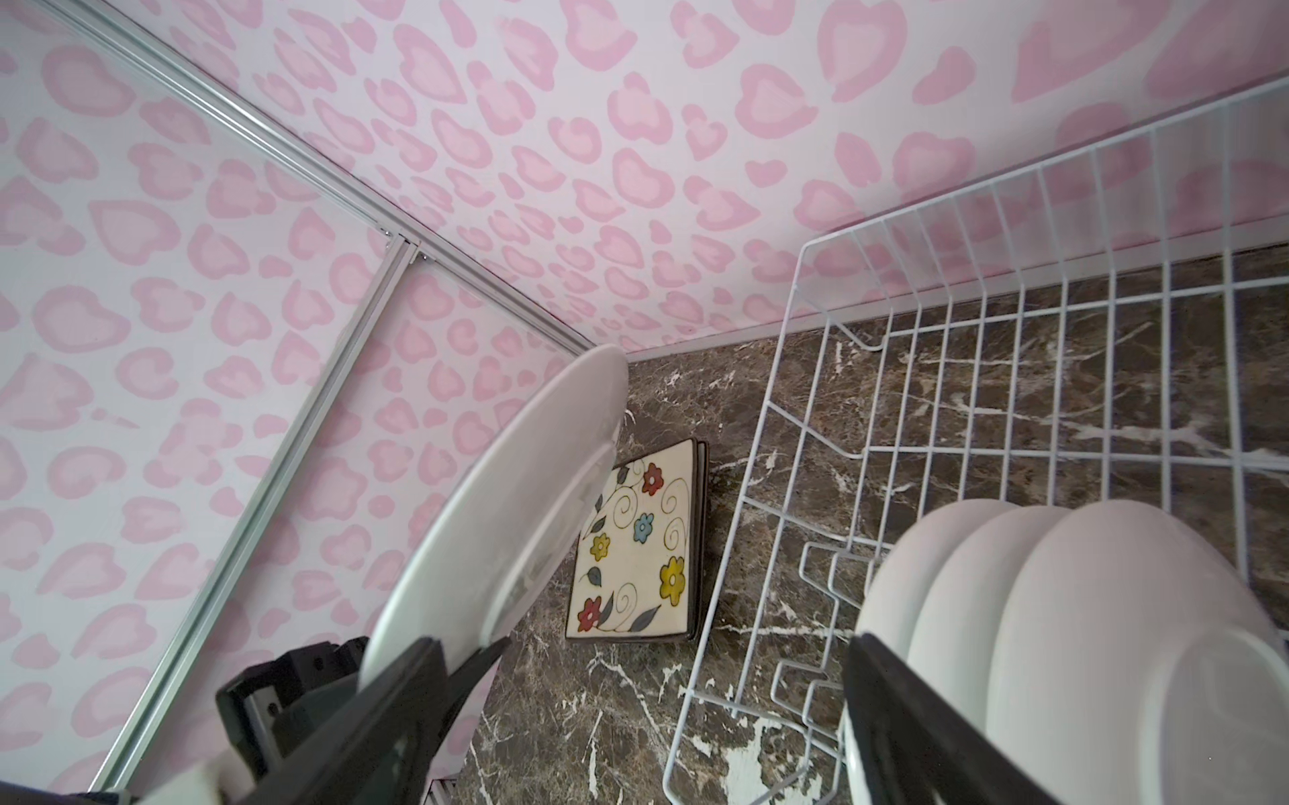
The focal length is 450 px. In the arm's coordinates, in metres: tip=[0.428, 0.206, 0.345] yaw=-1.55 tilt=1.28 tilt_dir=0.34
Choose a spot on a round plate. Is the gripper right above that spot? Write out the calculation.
Round plate: pixel (1138, 675)
Spot straight below the gripper: (1037, 756)
Error right in the image ≈ 0.069 m
Error up in the image ≈ 0.013 m
Image right, in the arm's axes = (cos(yaw), sin(yaw)) = (cos(-1.55), sin(-1.55)) = (0.021, -1.000)
Image up, in the arm's axes = (-sin(yaw), cos(yaw)) = (1.000, 0.021)
Move = error right × image right + error up × image up = 0.069 × (0.021, -1.000) + 0.013 × (1.000, 0.021) = (0.014, -0.069) m
New position = tip + move = (0.428, 0.206) + (0.014, -0.069) = (0.442, 0.137) m
Distance to move = √(0.014² + (-0.069)²) = 0.070 m
Lined up (within 0.02 m)? 0.070 ≥ 0.02, so no
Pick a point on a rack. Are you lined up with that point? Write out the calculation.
Rack: pixel (1036, 356)
Spot straight below the gripper: (1037, 756)
Error right in the image ≈ 0.109 m
Error up in the image ≈ 0.239 m
Image right, in the arm's axes = (cos(yaw), sin(yaw)) = (cos(-1.55), sin(-1.55)) = (0.021, -1.000)
Image up, in the arm's axes = (-sin(yaw), cos(yaw)) = (1.000, 0.021)
Move = error right × image right + error up × image up = 0.109 × (0.021, -1.000) + 0.239 × (1.000, 0.021) = (0.241, -0.104) m
New position = tip + move = (0.428, 0.206) + (0.241, -0.104) = (0.669, 0.102) m
Distance to move = √(0.241² + (-0.104)²) = 0.262 m
Lined up (within 0.02 m)? 0.262 ≥ 0.02, so no
